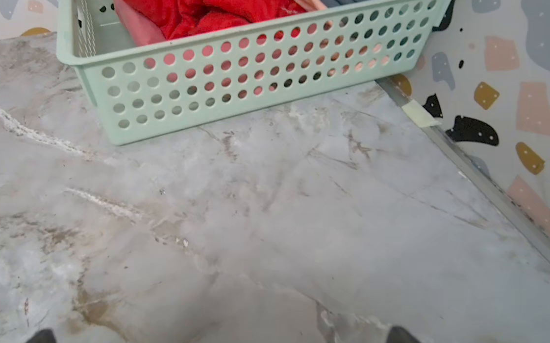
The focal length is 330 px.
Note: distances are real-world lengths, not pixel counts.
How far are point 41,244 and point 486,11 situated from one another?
1.298 ft

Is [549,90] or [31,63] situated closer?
[549,90]

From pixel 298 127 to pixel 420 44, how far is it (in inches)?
5.95

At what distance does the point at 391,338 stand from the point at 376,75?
0.941 feet

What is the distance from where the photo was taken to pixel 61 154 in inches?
9.90

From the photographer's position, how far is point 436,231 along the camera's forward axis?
0.779ft

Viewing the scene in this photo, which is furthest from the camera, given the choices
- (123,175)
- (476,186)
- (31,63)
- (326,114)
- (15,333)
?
(31,63)

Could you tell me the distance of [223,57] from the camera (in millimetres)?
247

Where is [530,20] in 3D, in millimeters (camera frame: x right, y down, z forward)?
(193, -110, 287)

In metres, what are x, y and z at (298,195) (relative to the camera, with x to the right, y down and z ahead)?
(0.015, 0.016, 0.246)

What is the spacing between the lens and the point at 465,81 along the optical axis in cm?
34.7

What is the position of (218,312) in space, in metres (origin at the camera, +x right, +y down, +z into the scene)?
(-0.033, 0.074, 0.187)

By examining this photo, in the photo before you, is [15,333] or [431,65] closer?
[15,333]

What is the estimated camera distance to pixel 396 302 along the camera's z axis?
8.01 inches

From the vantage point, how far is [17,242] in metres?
0.198

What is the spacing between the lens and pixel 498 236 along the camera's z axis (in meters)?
0.240

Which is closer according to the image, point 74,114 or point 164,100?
point 164,100

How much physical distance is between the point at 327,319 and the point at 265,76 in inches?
7.05

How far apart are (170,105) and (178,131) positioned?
0.030 meters

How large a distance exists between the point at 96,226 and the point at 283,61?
19.0 centimetres

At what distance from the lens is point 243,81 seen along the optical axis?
27.6 cm

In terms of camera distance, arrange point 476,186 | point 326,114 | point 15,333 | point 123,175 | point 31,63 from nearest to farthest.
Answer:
point 15,333
point 123,175
point 476,186
point 326,114
point 31,63

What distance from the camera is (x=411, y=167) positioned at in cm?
27.3
